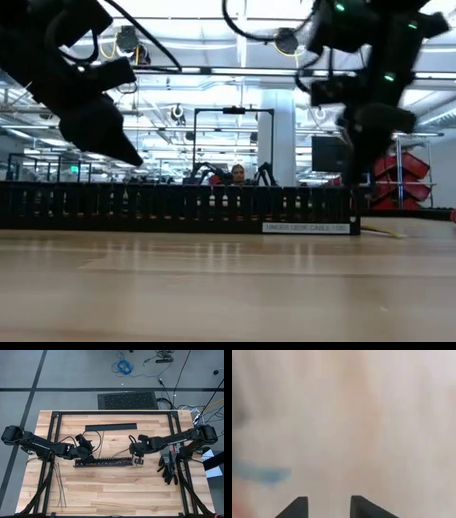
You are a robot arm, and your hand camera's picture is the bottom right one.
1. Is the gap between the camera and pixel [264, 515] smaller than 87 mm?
No
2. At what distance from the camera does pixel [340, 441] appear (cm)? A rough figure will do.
16 cm
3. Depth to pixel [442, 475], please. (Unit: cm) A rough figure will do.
18 cm
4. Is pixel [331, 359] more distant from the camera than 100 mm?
Yes
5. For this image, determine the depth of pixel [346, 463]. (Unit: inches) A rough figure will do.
6 in
